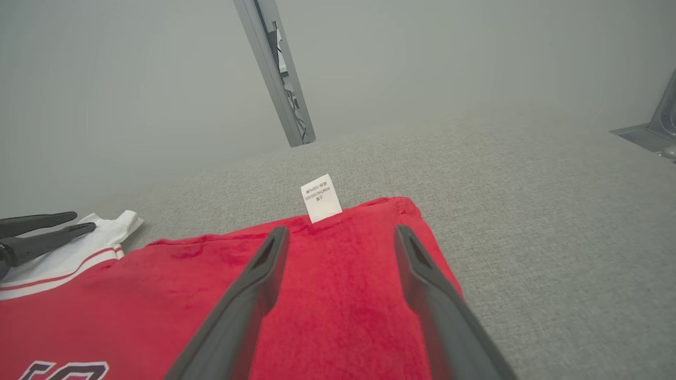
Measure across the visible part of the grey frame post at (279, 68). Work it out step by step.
True span ≈ 7.3 cm
Endpoints: (262, 74), (294, 64)
Span in pixels = sqrt((294 - 262)^2 + (74 - 64)^2) = 34 px
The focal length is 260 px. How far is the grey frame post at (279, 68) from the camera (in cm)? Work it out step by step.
Depth = focal length * true span / span in pixels = 260 * 7.3 / 34 = 55.8 cm
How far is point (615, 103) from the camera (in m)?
0.629
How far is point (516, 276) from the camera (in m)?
0.151
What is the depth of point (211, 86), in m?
0.565
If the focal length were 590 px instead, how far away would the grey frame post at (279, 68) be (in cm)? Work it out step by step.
Depth = focal length * true span / span in pixels = 590 * 7.3 / 34 = 126.7 cm
